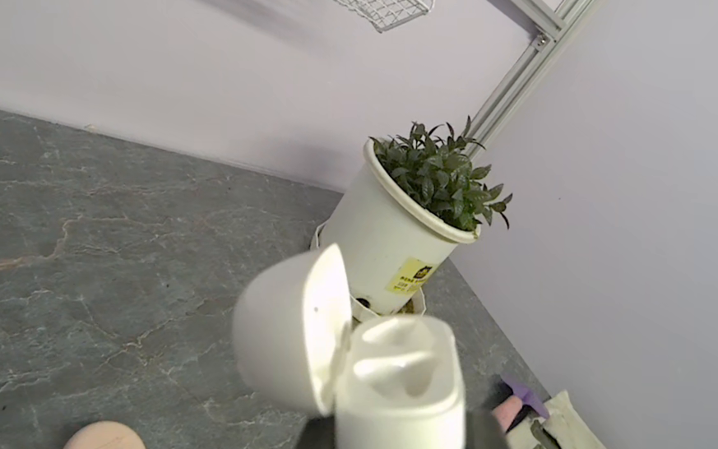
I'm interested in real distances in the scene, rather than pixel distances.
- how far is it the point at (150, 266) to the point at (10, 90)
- 23.8 centimetres
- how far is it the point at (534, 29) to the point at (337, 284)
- 90.8 centimetres
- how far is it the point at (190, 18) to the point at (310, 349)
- 58.9 centimetres
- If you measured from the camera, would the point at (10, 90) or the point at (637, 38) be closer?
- The point at (10, 90)
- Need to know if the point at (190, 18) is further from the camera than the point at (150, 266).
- Yes
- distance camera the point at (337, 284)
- 9.9 centimetres
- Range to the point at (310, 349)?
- 8.8 centimetres
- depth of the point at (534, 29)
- 89.3 centimetres
